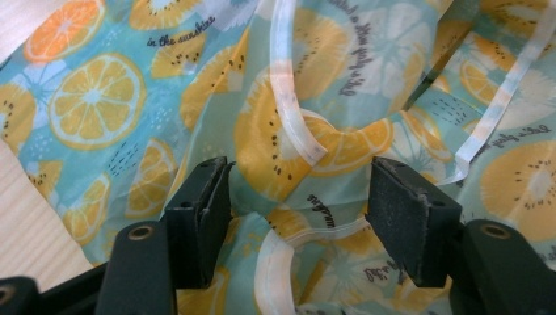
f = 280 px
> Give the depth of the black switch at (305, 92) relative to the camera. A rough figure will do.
This image doesn't seem to have a black switch in it.
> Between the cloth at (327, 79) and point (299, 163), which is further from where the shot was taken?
the cloth at (327, 79)
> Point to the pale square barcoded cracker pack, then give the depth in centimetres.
The camera can't see the pale square barcoded cracker pack from here.
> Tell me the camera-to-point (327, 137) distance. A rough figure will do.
9 centimetres
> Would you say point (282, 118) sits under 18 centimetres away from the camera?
yes
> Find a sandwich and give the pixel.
There isn't a sandwich in this view.
